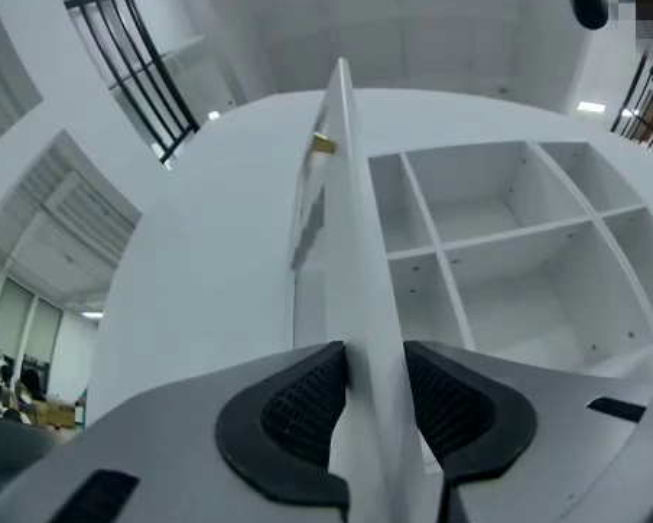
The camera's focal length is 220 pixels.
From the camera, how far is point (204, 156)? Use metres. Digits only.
1.399
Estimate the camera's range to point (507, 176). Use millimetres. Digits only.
526
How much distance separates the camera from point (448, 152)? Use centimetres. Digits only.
48.7
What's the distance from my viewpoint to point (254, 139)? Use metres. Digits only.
1.304
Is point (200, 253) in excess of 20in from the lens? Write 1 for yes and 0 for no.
1
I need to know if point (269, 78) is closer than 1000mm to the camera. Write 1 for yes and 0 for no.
0
